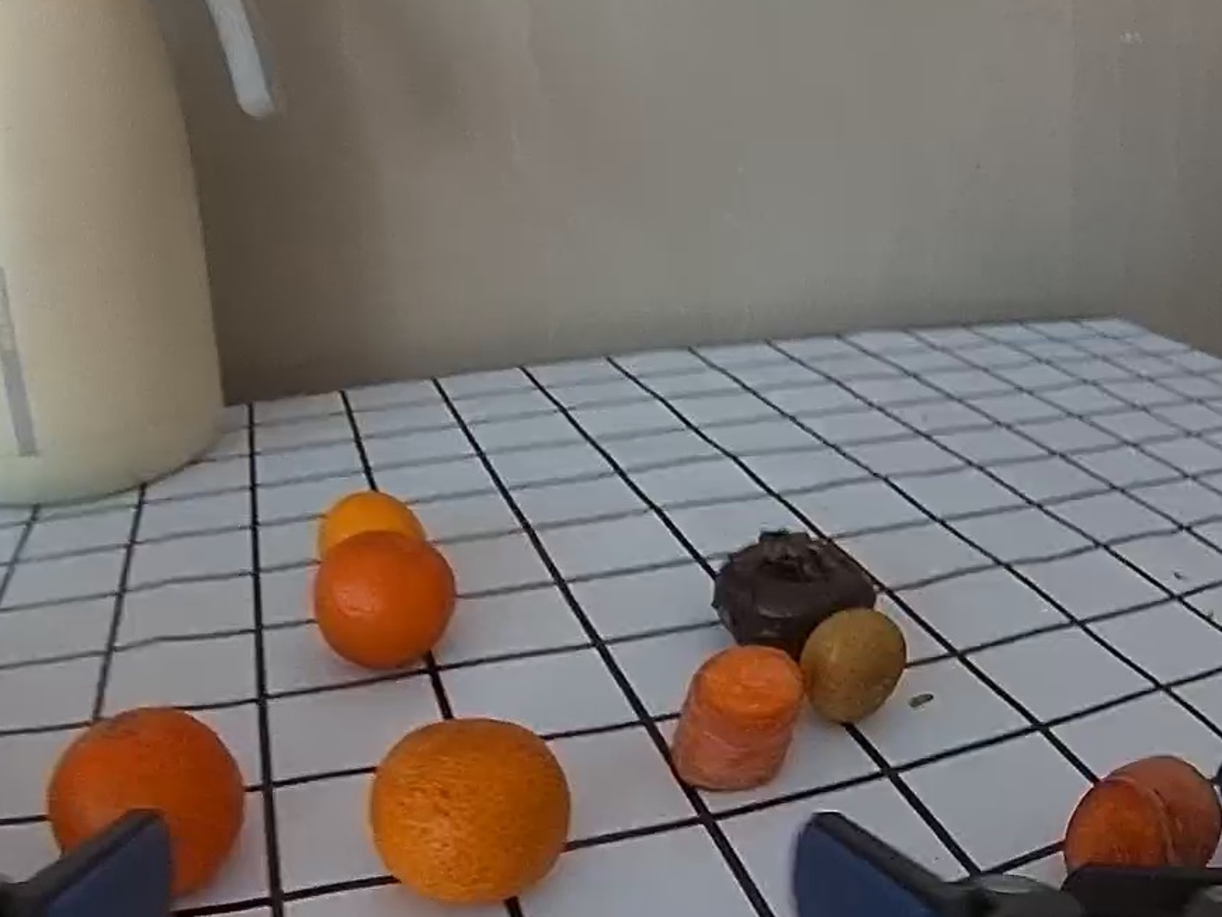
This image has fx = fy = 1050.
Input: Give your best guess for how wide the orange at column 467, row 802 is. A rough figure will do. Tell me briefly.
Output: Around 4 cm across.
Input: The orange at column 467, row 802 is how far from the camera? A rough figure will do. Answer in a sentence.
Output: Its depth is about 19 cm.
